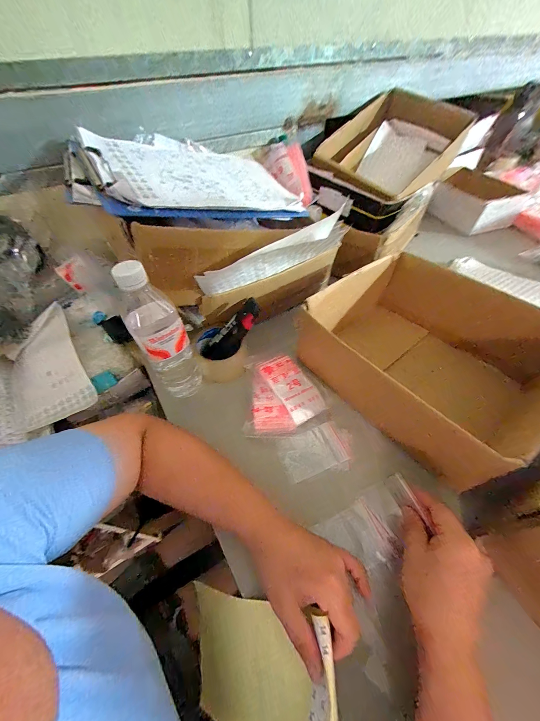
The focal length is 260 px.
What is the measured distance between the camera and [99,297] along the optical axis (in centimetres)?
53.0

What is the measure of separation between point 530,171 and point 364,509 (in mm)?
1161

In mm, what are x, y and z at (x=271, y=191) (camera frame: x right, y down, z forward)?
(2, -295, 460)

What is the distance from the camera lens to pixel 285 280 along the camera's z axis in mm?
473

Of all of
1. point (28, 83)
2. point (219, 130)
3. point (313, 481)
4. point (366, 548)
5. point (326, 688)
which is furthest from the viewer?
point (219, 130)

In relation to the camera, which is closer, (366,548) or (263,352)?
(366,548)

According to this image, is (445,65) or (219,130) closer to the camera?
(219,130)

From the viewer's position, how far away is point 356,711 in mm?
239

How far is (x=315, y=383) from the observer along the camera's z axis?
0.431 meters

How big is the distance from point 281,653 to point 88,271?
652 mm

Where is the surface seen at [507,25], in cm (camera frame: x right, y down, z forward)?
(64.0, -90.2, 70.9)

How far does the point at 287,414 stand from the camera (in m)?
0.397

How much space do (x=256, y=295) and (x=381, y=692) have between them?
487 mm

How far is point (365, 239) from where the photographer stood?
1.708 feet

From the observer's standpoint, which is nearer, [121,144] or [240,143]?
[121,144]

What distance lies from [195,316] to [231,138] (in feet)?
1.294

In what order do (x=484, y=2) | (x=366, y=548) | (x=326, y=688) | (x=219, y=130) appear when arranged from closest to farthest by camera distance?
(x=326, y=688)
(x=366, y=548)
(x=219, y=130)
(x=484, y=2)

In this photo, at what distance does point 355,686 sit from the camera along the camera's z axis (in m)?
0.248

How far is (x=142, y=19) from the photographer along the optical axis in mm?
375

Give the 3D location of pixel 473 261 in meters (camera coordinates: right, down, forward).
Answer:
(0.495, -0.239, 0.639)

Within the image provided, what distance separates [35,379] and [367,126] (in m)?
0.894

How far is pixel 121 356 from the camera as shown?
1.545 feet

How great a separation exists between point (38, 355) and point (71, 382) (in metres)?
0.089
